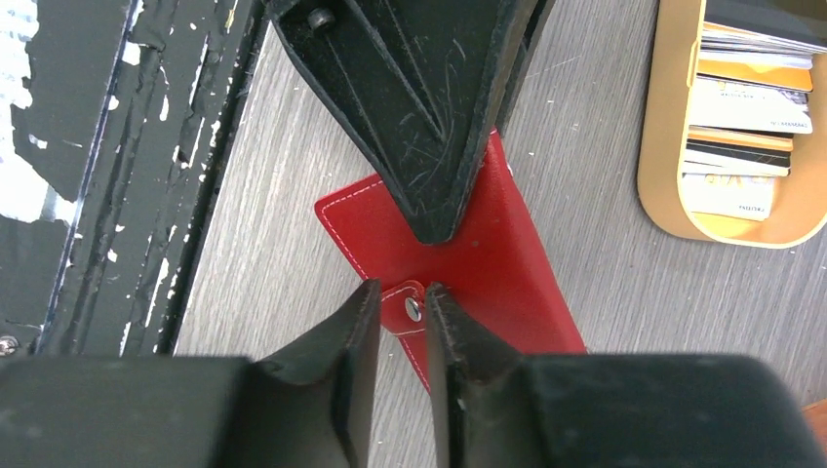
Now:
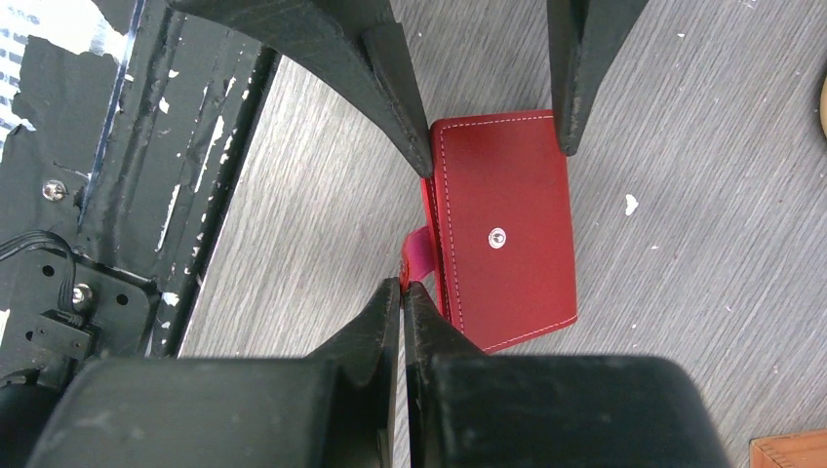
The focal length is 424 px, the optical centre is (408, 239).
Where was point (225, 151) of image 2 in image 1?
[171, 287]
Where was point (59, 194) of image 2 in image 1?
[11, 349]
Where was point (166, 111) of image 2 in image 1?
[114, 260]
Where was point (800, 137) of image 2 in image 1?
[633, 217]
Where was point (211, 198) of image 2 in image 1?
[161, 330]
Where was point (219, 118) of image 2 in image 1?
[164, 260]
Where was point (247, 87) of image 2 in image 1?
[187, 231]
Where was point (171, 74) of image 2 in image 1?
[117, 228]
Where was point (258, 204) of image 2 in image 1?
[206, 329]
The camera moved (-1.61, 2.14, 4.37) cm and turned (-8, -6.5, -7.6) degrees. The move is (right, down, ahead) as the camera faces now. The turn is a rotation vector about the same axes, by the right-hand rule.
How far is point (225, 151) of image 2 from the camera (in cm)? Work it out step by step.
In image 1: (171, 287)
Lens distortion: small
With the camera's turn undone = (171, 287) rotated by (8, 6.5, 7.6) degrees = (231, 200)
Parallax in y = 200 - 151 = 49 px
Pixels from centre = 200 - 239 = -39 px
Depth = (focal length * move down - pixels from centre * move ahead) / parallax = (424 * 2.14 - (-39) * 4.37) / 49 = (907.36 - (-170.43)) / 49 = 1077.79 / 49 = 22.0 cm
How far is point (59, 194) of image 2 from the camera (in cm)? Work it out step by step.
In image 1: (11, 349)
Lens distortion: small
With the camera's turn undone = (11, 349) rotated by (8, 6.5, 7.6) degrees = (92, 236)
Parallax in y = 236 - 194 = 42 px
Pixels from centre = 236 - 239 = -3 px
Depth = (focal length * move down - pixels from centre * move ahead) / parallax = (424 * 2.14 - (-3) * 4.37) / 42 = (907.36 - (-13.11)) / 42 = 920.47 / 42 = 21.9 cm
